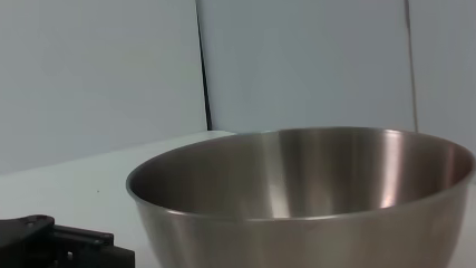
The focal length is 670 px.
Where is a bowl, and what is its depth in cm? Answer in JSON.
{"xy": [300, 243], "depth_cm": 35.8}
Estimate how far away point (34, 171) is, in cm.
91.6
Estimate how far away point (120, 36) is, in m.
0.982
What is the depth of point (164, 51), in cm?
101.7
